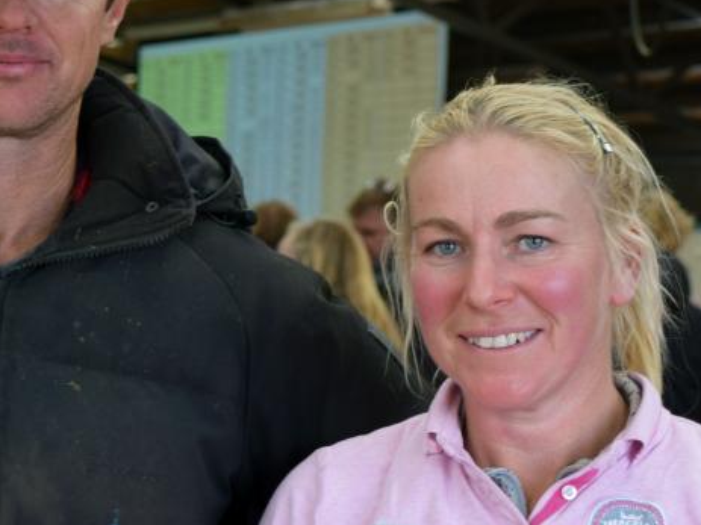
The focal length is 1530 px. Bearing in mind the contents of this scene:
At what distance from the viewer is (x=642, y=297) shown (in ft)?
5.37

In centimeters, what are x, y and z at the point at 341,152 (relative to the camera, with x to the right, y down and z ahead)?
(-5, -56, 778)

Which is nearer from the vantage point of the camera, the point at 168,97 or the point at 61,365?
the point at 61,365

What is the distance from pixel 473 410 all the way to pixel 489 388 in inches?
2.5

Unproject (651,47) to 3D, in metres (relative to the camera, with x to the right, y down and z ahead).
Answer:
(2.42, -1.74, 12.51)

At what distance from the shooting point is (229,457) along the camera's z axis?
1639mm

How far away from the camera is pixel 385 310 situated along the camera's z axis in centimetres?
393

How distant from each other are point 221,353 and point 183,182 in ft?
0.65

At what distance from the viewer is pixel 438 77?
7.44 metres

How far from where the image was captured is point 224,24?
27.6 feet

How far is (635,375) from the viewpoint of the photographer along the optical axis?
1575 millimetres

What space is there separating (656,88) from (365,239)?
966cm

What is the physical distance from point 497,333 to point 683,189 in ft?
45.6

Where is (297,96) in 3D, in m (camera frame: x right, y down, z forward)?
(-0.27, -0.86, 7.89)

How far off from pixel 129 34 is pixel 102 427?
29.6ft

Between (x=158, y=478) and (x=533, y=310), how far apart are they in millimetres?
423

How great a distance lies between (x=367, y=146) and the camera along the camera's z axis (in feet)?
25.3

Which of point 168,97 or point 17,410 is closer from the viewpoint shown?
point 17,410

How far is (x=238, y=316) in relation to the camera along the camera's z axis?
5.52ft

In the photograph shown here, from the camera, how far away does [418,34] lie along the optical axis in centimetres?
749

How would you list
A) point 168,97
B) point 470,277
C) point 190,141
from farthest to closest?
1. point 168,97
2. point 190,141
3. point 470,277

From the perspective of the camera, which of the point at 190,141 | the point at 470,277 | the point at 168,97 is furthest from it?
the point at 168,97

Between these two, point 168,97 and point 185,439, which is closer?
point 185,439
